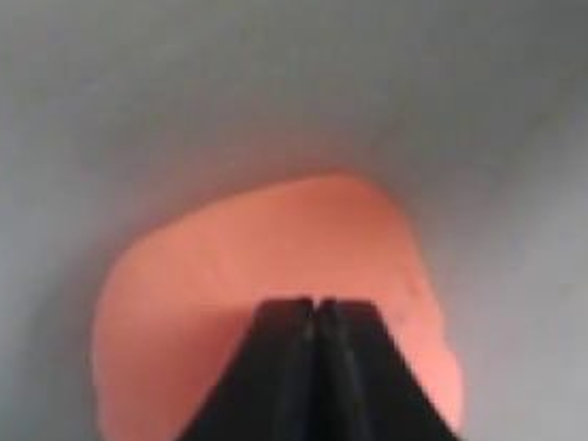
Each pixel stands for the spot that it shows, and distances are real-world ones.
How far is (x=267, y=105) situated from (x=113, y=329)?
0.034 m

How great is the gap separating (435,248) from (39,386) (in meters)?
0.058

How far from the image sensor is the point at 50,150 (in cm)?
13.6

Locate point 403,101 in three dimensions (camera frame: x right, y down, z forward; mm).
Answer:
(14, -16, 137)

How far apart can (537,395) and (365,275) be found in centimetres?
3.9

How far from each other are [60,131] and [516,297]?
0.220ft

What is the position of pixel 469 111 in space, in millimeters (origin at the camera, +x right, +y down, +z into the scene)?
(23, -14, 139)

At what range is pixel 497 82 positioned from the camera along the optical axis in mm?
137

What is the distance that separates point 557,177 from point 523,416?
37 mm

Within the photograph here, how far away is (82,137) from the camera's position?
0.135 meters

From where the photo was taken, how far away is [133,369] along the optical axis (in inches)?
5.32

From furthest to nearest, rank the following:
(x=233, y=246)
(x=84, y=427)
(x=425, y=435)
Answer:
(x=84, y=427) > (x=233, y=246) > (x=425, y=435)

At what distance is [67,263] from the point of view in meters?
0.142

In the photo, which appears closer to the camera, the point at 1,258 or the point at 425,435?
the point at 425,435

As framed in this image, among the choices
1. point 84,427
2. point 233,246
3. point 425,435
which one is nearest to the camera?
point 425,435

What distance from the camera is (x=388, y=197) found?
0.465 ft

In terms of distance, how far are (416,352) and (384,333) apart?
0.107ft

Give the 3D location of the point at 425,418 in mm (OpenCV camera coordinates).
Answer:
(11, 17, 92)

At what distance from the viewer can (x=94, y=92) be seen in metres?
0.133

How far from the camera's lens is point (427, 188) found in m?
0.142

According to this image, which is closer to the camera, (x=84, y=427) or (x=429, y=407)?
(x=429, y=407)

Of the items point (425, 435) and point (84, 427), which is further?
point (84, 427)

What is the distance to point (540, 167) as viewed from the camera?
0.142m
